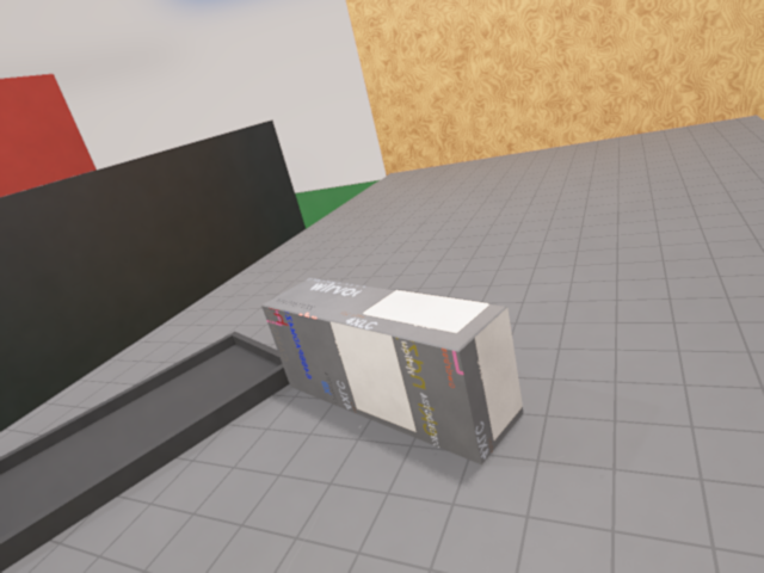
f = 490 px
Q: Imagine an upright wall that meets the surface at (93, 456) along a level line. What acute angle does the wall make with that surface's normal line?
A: 0°
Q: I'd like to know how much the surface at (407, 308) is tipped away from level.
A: 0°
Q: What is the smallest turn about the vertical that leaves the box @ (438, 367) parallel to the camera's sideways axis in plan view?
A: 42°
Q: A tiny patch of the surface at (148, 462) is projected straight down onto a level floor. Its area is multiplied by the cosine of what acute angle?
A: 90°
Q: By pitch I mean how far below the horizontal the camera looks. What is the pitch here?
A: 22°
